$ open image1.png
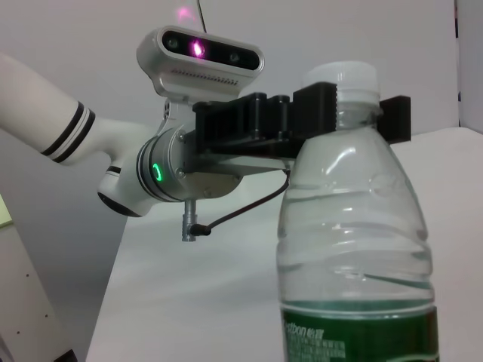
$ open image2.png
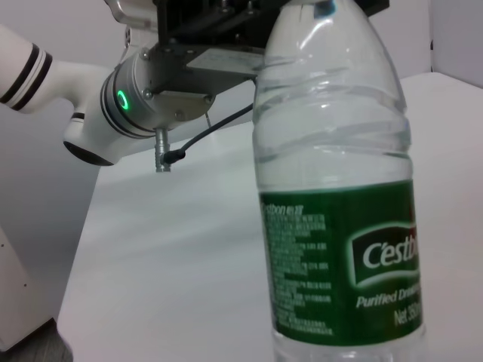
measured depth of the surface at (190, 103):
0.344 m
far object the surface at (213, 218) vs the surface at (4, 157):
The surface at (4, 157)
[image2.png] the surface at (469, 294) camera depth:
0.341 m
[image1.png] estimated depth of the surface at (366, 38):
0.744 m
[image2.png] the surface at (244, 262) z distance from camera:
0.435 m
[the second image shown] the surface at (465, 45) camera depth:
0.702 m
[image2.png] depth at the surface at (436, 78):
0.760 m
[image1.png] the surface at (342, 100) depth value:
0.170 m
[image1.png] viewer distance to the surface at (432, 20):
0.742 m
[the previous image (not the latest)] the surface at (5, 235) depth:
1.214 m
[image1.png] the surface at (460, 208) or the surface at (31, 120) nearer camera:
The surface at (31, 120)
